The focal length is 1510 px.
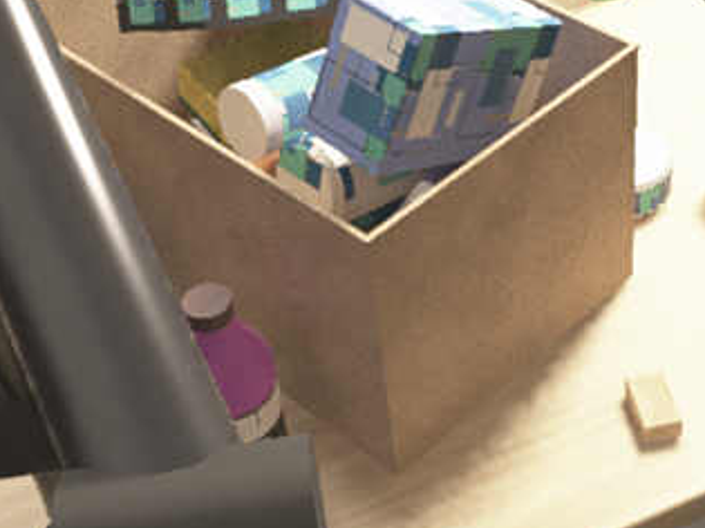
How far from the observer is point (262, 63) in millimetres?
1133

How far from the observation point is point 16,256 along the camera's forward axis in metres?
0.547

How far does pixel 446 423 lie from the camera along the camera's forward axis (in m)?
1.060

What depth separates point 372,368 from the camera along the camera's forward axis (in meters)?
0.982

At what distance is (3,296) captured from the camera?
553mm

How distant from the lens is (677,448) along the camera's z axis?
1036mm

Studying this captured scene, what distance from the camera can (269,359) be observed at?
3.157 ft
